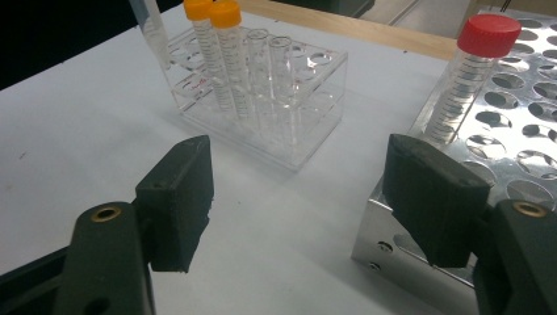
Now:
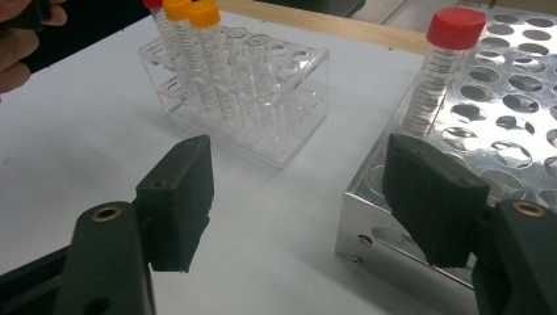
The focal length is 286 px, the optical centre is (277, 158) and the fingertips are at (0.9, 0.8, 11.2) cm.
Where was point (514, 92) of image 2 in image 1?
[540, 100]
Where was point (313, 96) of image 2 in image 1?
[330, 99]
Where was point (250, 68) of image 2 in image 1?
[269, 70]
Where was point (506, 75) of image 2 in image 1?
[531, 82]
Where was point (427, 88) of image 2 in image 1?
[453, 95]
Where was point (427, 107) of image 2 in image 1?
[450, 113]
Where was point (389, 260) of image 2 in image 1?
[408, 267]
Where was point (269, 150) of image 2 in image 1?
[285, 152]
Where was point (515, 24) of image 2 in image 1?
[539, 29]
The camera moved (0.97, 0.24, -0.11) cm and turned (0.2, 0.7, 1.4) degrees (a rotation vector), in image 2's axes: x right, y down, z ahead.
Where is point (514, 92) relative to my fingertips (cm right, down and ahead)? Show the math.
Match in image 1: (540, 100)
Lens distortion: small
Without the rotation = (540, 100) rotated by (-0.2, -0.7, -1.4) degrees = (532, 95)
Shift in x = 532 - 514 = 18 px
Pixels from centre = 532 - 277 = 255 px
Depth = (focal length * move right - pixels from centre * move ahead) / shift = (286 * 0.97 - 255 * (-0.11)) / 18 = (277.42 - (-28.05)) / 18 = 305.47 / 18 = 17.0 cm
Right of the camera = (x - centre x) * depth / focal length = (514 - 277) * 17.0 / 286 = 14.1 cm
Down from the camera = (y - centre y) * depth / focal length = (92 - 158) * 17.0 / 286 = -3.9 cm
Offset = (right, down, depth) - fingertips = (14.1, -3.9, 17.0) - (0.9, 0.8, 11.2) = (13.2, -4.7, 5.8) cm
Between the fingers? no
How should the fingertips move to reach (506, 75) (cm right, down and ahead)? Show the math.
Match in image 1: (531, 82)
Lens distortion: small
Without the rotation = (531, 82) rotated by (-0.2, -0.7, -1.4) degrees = (523, 78)
Shift in x = 523 - 506 = 17 px
Pixels from centre = 523 - 277 = 246 px
Depth = (focal length * move right - pixels from centre * move ahead) / shift = (286 * 0.97 - 246 * (-0.11)) / 17 = (277.42 - (-27.06)) / 17 = 304.48 / 17 = 17.9 cm
Right of the camera ~ 14.5 cm
Down from the camera ~ -5.3 cm
Offset = (right, down, depth) - fingertips = (14.5, -5.3, 17.9) - (0.9, 0.8, 11.2) = (13.6, -6.1, 6.7) cm
Between the fingers? no
